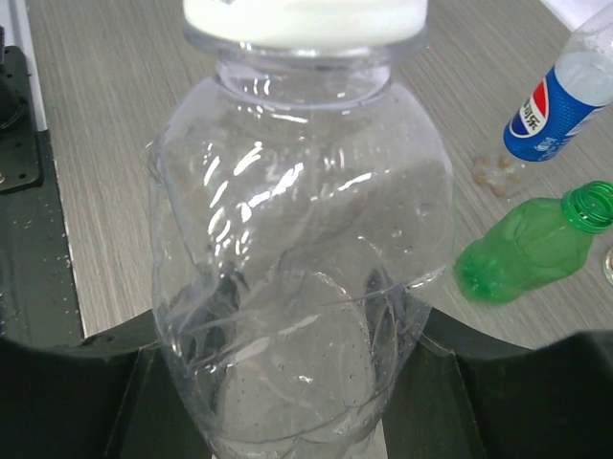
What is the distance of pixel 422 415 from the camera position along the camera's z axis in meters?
0.073

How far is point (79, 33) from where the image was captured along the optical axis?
0.463 metres

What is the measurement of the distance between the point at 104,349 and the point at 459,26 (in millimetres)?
608

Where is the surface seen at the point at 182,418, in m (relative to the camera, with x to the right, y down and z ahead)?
(-0.029, 0.044, 0.086)

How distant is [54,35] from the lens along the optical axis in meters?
0.458

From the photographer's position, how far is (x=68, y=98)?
419mm

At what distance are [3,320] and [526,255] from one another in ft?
1.374

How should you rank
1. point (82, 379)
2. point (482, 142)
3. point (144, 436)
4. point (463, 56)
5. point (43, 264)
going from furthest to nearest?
1. point (463, 56)
2. point (482, 142)
3. point (43, 264)
4. point (144, 436)
5. point (82, 379)

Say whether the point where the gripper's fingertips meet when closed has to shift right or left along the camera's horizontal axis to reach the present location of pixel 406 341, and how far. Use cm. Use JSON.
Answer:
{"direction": "right", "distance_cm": 2.5}

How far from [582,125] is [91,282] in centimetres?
44.1

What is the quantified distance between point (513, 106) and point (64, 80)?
0.542 m

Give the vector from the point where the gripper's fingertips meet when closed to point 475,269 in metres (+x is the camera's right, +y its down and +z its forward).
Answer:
(0.148, 0.017, 0.173)

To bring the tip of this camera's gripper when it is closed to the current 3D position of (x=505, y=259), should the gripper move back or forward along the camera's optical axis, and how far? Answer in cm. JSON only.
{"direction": "forward", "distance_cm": 13.2}

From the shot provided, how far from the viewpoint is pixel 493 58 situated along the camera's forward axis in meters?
0.503

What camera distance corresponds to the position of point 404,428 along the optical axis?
8.8cm

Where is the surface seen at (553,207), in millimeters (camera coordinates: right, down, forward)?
(164, -14, 248)

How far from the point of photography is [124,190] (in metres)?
0.375

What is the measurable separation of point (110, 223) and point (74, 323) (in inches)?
3.81

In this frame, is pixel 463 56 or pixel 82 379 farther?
pixel 463 56

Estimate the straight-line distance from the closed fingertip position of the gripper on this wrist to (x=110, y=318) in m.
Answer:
0.248

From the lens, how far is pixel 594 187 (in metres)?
0.231

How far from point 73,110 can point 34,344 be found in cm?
25.4

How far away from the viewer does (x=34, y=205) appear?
36.0cm

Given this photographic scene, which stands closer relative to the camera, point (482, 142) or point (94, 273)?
point (94, 273)

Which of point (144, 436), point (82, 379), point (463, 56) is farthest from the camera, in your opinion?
point (463, 56)

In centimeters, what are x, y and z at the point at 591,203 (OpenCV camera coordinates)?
(17.4, -1.6, 22.7)

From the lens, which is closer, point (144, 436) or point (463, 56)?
point (144, 436)
